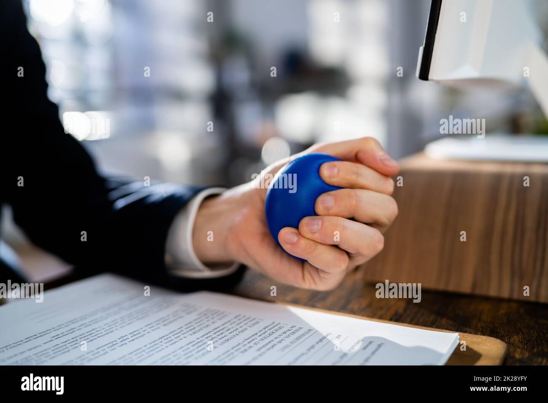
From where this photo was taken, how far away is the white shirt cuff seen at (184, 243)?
0.447 metres

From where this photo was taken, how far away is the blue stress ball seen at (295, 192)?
0.370 metres

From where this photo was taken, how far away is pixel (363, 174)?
0.388 metres

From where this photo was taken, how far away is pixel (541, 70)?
0.460 metres

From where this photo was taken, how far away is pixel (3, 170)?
0.560 metres

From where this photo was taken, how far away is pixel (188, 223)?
0.446 metres

